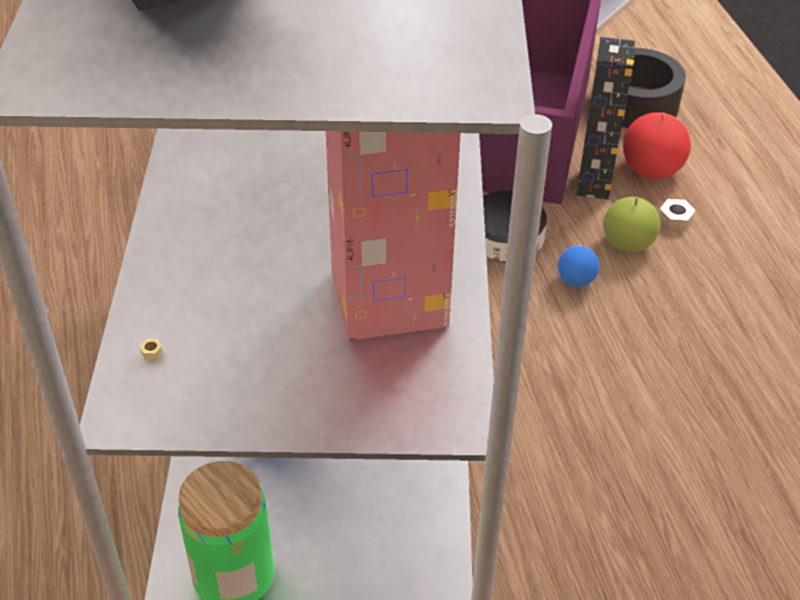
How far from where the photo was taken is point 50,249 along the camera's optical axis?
4.104 feet

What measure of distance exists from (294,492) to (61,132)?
61.1cm

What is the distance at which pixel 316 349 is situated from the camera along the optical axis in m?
0.80

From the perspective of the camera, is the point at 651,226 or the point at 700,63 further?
the point at 700,63

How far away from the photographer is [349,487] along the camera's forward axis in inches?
40.50

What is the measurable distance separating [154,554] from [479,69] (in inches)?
22.49

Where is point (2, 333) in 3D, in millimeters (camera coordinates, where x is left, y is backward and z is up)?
(398, -1164, -34)

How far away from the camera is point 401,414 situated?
29.79 inches

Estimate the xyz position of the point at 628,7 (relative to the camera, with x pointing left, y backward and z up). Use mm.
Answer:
(-316, -1608, 404)

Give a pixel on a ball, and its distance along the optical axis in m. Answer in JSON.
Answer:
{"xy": [578, 266], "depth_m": 1.188}

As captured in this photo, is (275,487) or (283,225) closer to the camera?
(283,225)

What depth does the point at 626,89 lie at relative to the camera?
121.1 cm

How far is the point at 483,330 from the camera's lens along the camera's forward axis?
0.81 metres

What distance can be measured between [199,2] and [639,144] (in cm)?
77.7

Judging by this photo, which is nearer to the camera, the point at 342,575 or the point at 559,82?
the point at 342,575

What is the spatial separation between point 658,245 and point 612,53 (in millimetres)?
214

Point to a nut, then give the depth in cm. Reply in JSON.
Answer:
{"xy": [149, 345], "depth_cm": 79.3}

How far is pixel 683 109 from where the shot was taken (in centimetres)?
144.2

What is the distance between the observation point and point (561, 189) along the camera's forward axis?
4.254 feet
